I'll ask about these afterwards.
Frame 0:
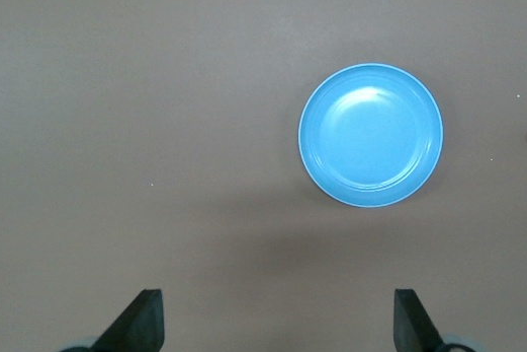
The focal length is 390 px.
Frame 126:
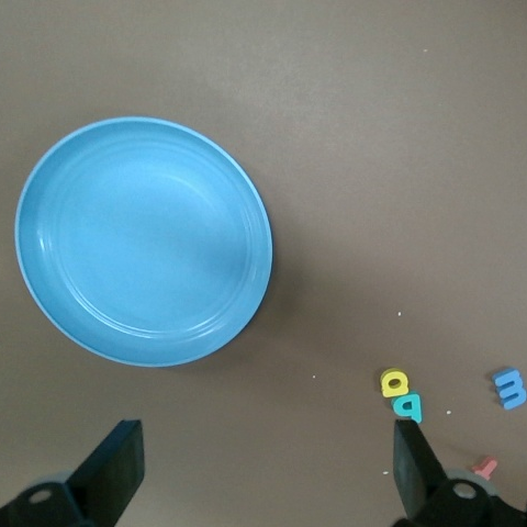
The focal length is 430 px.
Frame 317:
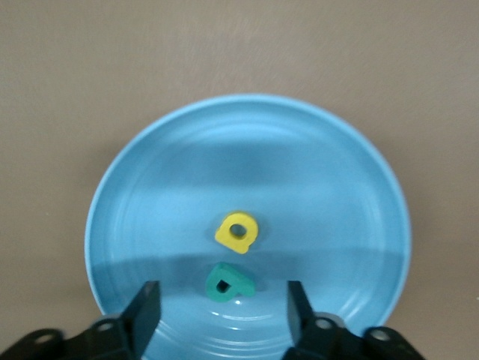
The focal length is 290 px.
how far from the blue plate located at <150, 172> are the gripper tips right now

I estimate 82 mm.

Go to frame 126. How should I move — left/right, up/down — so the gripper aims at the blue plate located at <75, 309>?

It needs 173 mm left and 12 mm up.

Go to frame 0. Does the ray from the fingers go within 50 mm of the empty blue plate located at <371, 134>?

No

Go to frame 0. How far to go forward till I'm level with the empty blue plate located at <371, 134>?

The empty blue plate located at <371, 134> is 395 mm ahead.

